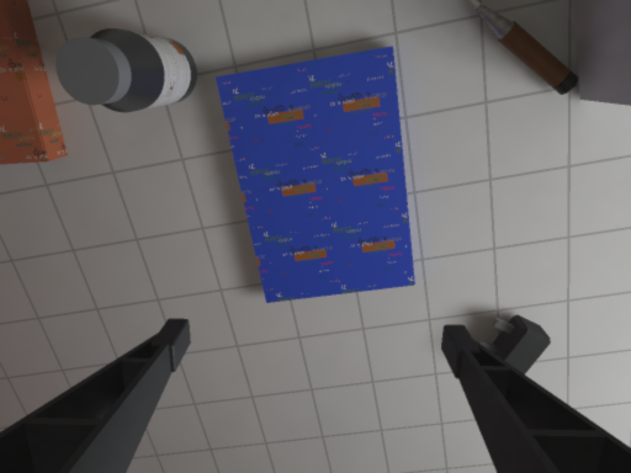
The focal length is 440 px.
| 3D distance between the marker seen at (529, 49) and the bottle seen at (126, 70) | 235 millimeters. |
| the bottle seen at (126, 70) depth value | 214 millimeters. |
| camera-to-book seen at (322, 174) distance | 312 millimeters. |
